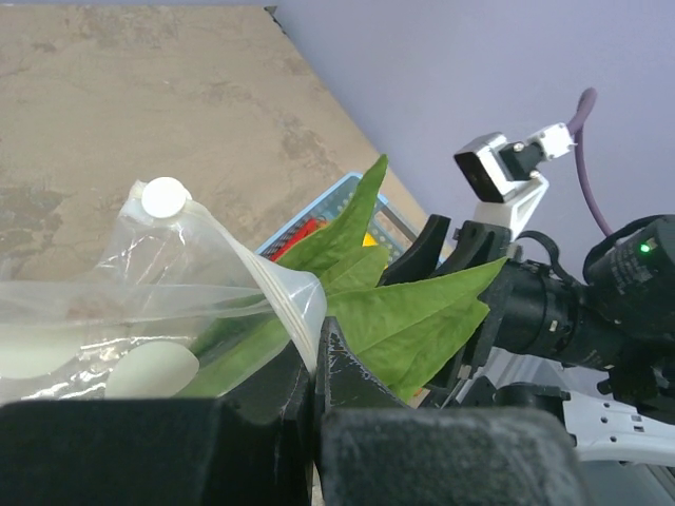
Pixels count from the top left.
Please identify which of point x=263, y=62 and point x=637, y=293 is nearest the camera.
point x=637, y=293
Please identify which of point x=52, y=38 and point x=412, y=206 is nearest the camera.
point x=52, y=38
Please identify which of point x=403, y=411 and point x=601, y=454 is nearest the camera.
point x=403, y=411
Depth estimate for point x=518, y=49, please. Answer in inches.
22.8 in
